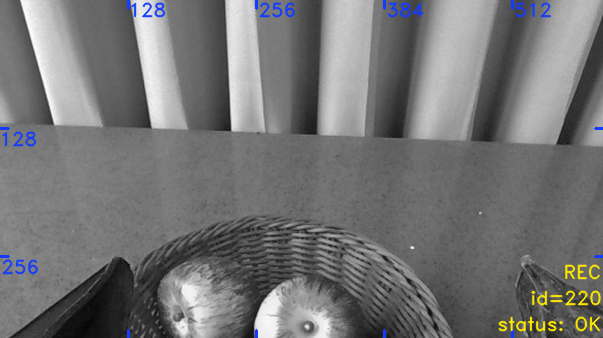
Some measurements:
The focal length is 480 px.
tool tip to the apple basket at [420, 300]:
0.242 m
